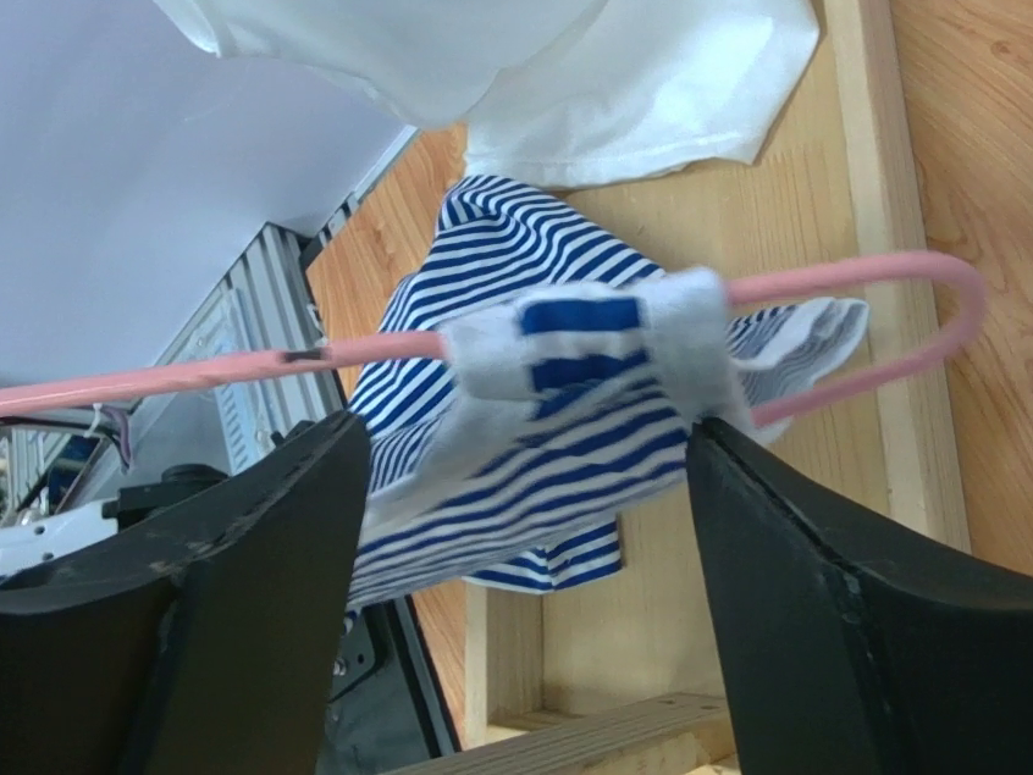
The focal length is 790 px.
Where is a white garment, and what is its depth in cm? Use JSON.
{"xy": [591, 22], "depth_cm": 45.1}
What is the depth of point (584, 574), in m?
0.410
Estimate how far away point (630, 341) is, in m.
0.131
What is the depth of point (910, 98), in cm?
37.1
